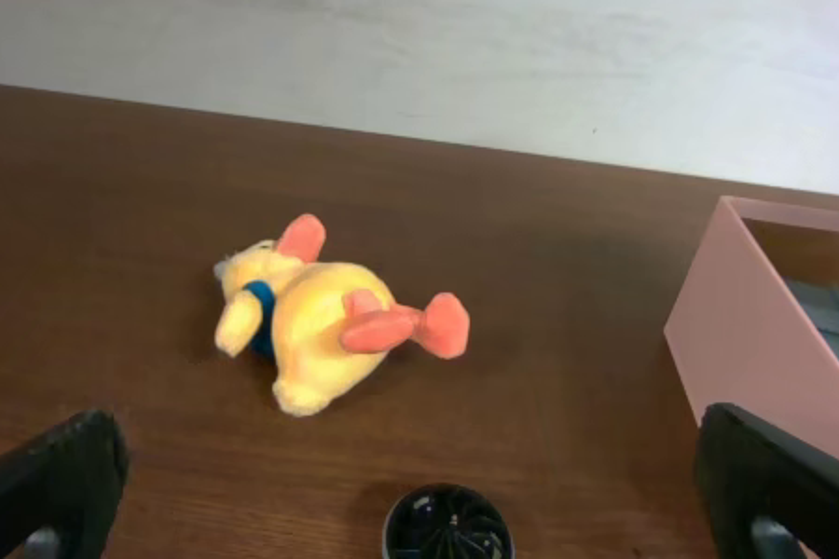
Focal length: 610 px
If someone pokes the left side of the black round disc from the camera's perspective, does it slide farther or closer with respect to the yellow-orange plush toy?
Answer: Farther
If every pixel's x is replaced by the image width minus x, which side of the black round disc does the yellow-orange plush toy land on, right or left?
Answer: Right
